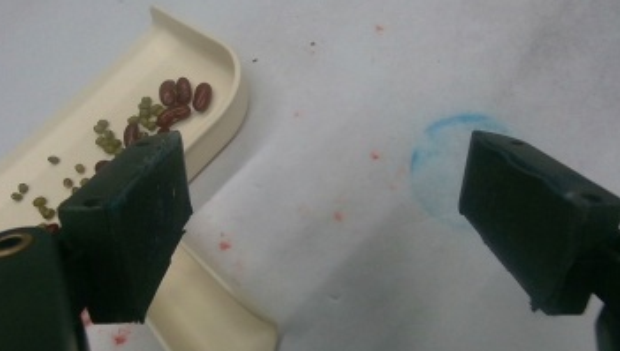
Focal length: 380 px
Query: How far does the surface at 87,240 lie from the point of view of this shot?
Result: 7.1 centimeters.
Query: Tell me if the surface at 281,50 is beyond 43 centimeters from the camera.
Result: No.
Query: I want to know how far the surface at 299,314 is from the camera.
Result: 13.2 centimeters.
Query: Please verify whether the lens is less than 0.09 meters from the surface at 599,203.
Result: Yes.
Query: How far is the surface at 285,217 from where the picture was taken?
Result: 15.1 centimeters.
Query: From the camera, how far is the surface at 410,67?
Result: 17.3 centimeters.
